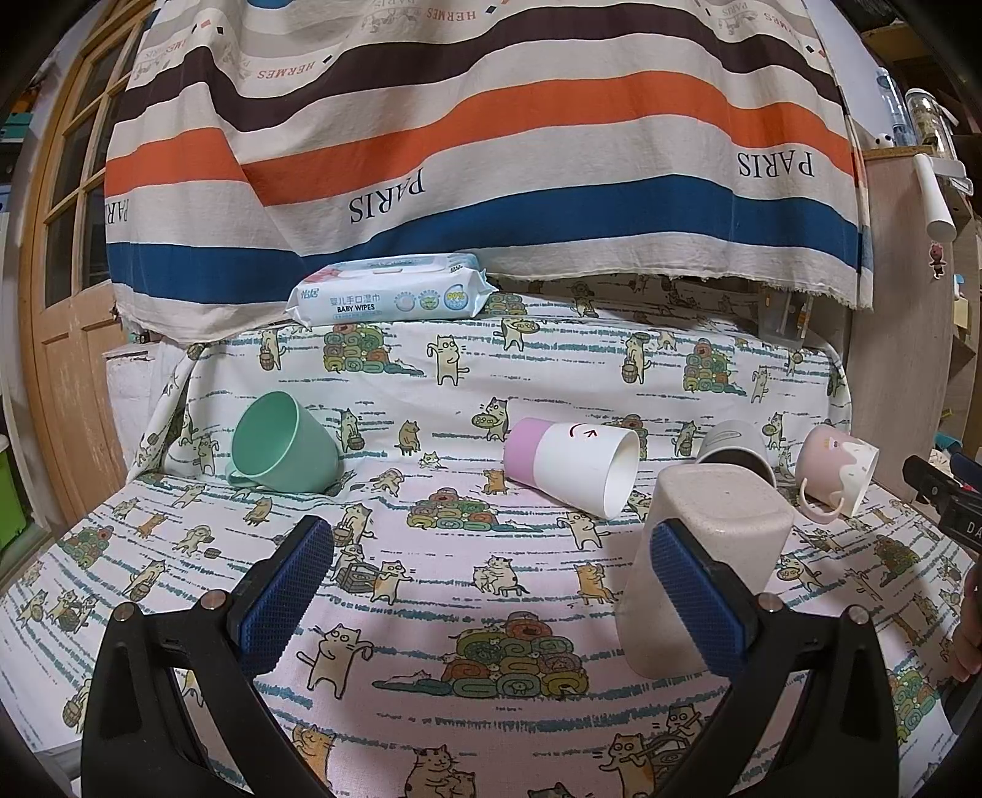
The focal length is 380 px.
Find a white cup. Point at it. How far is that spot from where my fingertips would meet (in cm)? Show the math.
Where the fingertips would meet: at (488, 508), depth ≈ 13.1 cm
White cup: at (584, 466), depth ≈ 28.6 cm
Ahead = object depth − fingertip depth = 28.6 − 13.1 = 15.5 cm
Right of the fingertips ≈ 7.4 cm
Down from the fingertips ≈ 0.9 cm
Straight-line distance = √(ahead² + right² + down²) = √(15.5² + 7.4² + 0.9²) = 17.2 cm
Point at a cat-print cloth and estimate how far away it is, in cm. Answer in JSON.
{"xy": [455, 658], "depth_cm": 17.3}
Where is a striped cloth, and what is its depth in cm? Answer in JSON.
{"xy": [550, 139], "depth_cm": 33.8}
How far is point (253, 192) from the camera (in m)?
0.312
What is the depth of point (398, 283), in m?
0.349
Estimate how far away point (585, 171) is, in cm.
35.1
